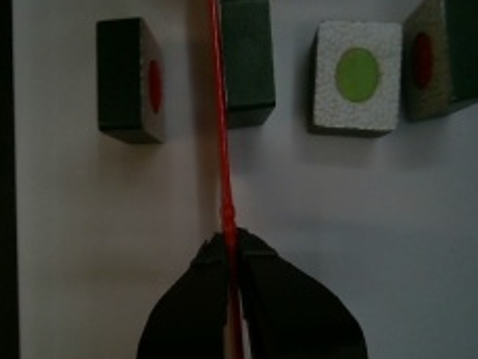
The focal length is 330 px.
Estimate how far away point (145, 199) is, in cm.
15.5
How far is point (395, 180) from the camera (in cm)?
14.5
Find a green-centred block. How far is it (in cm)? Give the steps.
Location: (360, 74)
Edge pixels: (314, 76), (400, 80)
Span in the image = sqrt((400 - 314)^2 + (80 - 76)^2) = 86 px
Real span: about 3.4 cm
Distance = focal length * real span / span in the image = 330 * 3.4 / 86 = 13.0 cm
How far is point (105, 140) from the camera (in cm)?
15.5
